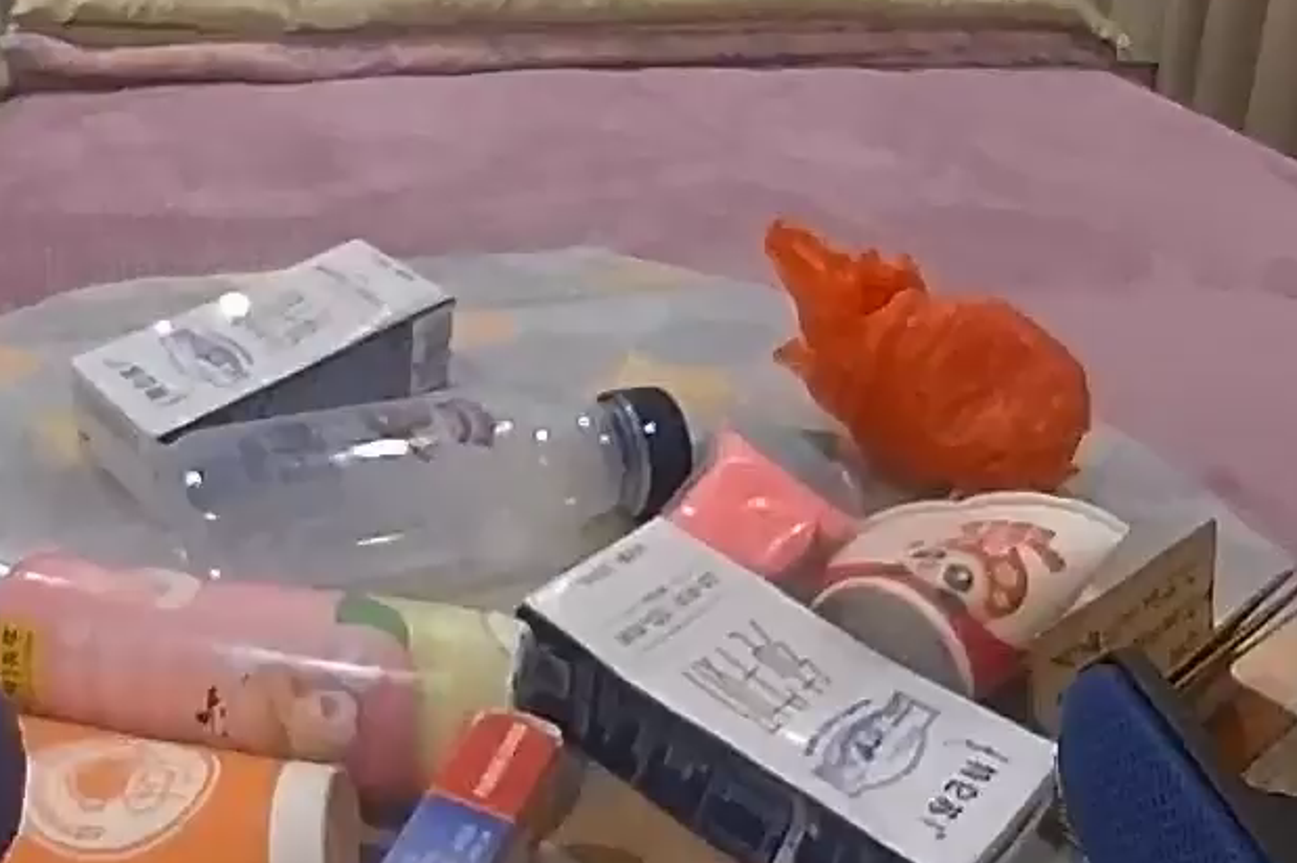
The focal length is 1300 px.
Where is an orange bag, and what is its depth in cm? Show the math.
Location: (948, 390)
Opposite edges: (799, 328), (1078, 448)
Apparent size = √((1078 − 799)² + (448 − 328)²) = 304 px
Physical size ≈ 10.2 cm
Depth = focal length × physical size / apparent size = 1300 × 10.2 / 304 = 43.6 cm
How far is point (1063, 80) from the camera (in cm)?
188.9
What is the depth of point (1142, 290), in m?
1.12
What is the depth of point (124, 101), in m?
1.51
